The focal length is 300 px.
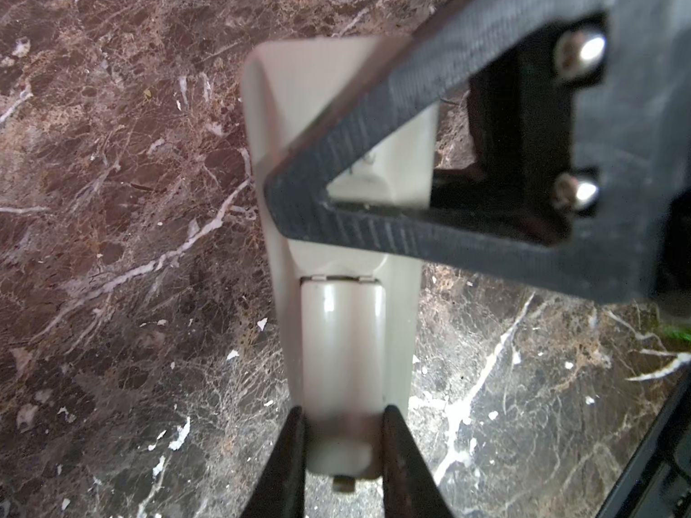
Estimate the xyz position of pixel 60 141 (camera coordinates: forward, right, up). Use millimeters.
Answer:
(227, -217, 83)

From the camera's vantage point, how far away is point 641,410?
22.8 cm

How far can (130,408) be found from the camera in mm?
210

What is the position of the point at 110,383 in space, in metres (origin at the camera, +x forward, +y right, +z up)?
(0.211, -0.161, -0.080)

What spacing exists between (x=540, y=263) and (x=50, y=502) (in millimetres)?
306

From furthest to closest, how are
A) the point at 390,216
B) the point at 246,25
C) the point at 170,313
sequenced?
the point at 246,25, the point at 170,313, the point at 390,216

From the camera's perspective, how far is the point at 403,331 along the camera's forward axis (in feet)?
0.332

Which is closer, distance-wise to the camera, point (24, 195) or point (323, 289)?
point (323, 289)

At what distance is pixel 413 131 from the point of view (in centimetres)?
7.1

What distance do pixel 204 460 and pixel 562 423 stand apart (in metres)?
0.252

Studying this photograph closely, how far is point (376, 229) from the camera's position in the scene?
0.234 feet

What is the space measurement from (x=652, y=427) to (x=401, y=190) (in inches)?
11.40

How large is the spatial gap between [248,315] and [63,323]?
0.417ft

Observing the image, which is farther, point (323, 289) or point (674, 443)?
point (674, 443)

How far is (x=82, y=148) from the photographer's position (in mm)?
228

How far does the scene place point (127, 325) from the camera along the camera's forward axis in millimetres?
216

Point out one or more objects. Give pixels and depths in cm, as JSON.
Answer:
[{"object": "slim grey-beige plastic remote control", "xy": [344, 265], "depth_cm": 8.5}, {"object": "glossy rounded panel", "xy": [344, 362], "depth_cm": 8.8}]

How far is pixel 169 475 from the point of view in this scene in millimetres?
207
